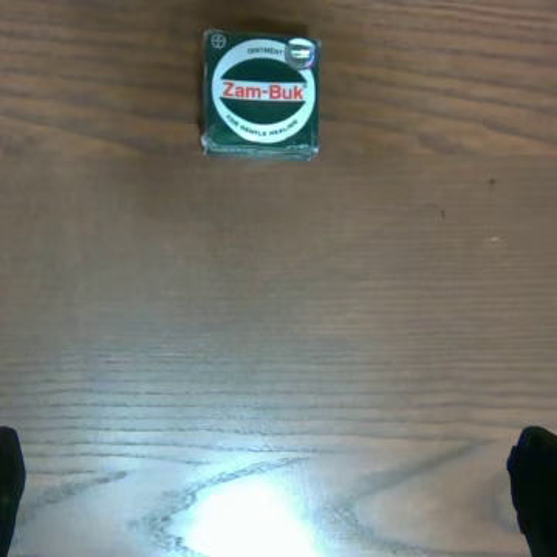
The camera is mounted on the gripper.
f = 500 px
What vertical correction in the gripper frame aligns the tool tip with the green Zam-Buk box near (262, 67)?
2.2 in up
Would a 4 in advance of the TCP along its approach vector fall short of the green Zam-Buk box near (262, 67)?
yes
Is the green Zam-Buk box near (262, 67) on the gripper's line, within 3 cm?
no
